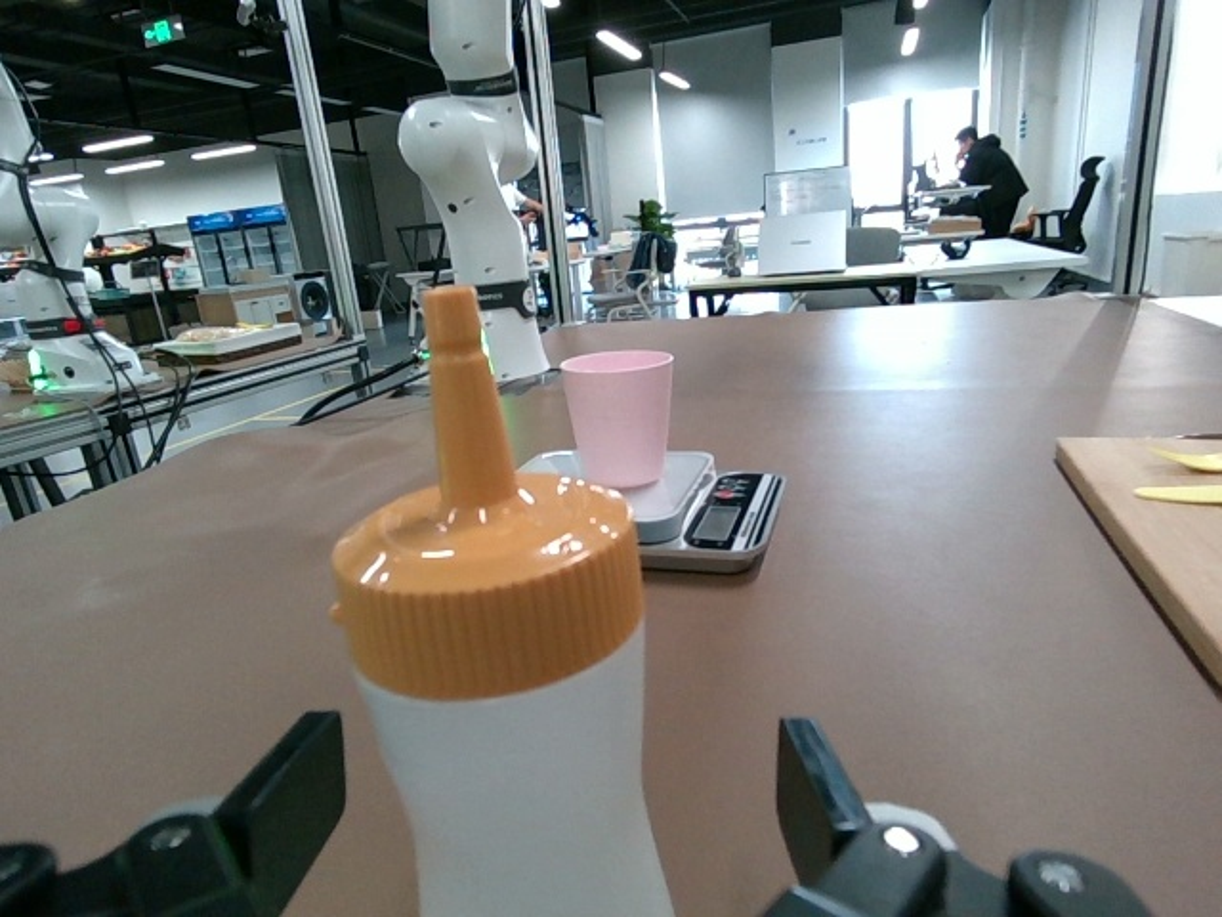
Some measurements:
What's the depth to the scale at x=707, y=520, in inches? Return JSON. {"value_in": 19.0}
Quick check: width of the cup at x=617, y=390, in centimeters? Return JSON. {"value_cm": 6.5}
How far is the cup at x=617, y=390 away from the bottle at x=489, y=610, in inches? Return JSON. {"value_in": 14.7}
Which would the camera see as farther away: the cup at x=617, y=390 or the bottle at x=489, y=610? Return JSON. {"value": "cup"}
